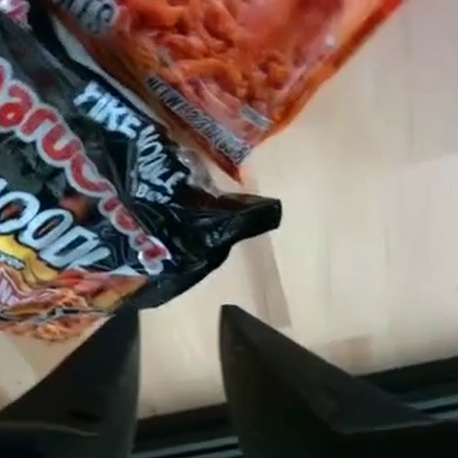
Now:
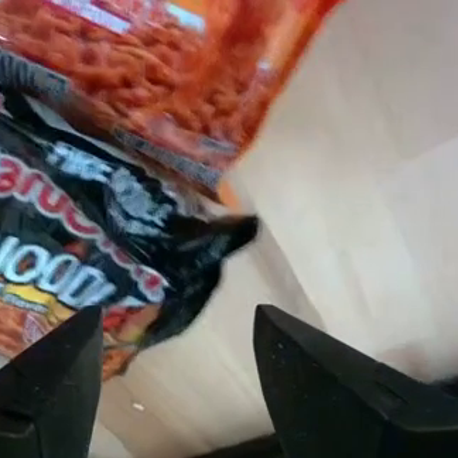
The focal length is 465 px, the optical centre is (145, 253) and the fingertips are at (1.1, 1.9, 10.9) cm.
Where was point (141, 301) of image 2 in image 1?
[137, 272]
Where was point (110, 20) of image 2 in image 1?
out of view
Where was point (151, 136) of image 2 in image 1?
[192, 94]
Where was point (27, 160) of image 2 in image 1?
[41, 93]
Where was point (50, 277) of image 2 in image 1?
[35, 231]
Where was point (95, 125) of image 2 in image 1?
[125, 67]
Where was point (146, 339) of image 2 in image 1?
[118, 307]
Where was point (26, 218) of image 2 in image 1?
[22, 161]
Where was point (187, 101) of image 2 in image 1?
[241, 62]
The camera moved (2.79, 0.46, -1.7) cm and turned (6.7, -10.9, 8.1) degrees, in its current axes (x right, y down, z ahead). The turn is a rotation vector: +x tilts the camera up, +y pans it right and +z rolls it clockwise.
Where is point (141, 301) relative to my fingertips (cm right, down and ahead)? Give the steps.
Match in image 1: (137, 272)
Lens distortion: small
Corrected for the turn = (137, 272) rotated by (-6.7, 10.9, -8.1) degrees = (233, 322)
Disparity in x = 233 - 141 = 92 px
Pixels from centre = 233 - 145 = 88 px
Depth = (focal length × move right - pixels from centre × move ahead) / disparity = (465 × 2.79 - 88 × (-1.7)) / 92 = (1297.35 - (-149.6)) / 92 = 1446.95 / 92 = 15.7 cm
Right of the camera = (x - centre x) × depth / focal length = (141 - 145) × 15.7 / 465 = -0.1 cm
Down from the camera = (y - centre y) × depth / focal length = (301 - 253) × 15.7 / 465 = 1.6 cm
Offset = (right, down, depth) - fingertips = (-0.1, 1.6, 15.7) - (1.1, 1.9, 10.9) = (-1.2, -0.3, 4.8) cm
Between the fingers? no
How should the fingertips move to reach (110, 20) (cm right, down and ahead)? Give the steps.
Match in image 1: out of view, so can't triangulate
Depth by eye ≈ 12.1 cm
Right of the camera = (x - centre x) × depth / focal length = (110 - 145) × 12.1 / 465 = -0.9 cm
Down from the camera = (y - centre y) × depth / focal length = (20 - 253) × 12.1 / 465 = -6.1 cm
Offset = (right, down, depth) - fingertips = (-0.9, -6.1, 12.1) - (1.1, 1.9, 10.9) = (-2.0, -8.0, 1.2) cm
Between the fingers? no
